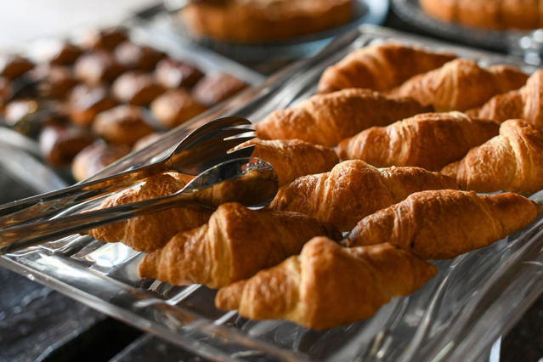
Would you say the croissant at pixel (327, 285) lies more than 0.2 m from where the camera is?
yes

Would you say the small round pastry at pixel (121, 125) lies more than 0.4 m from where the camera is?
yes

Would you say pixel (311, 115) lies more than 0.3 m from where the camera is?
yes

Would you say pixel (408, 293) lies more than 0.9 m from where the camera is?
no

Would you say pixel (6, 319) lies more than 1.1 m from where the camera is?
no

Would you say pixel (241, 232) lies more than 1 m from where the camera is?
no

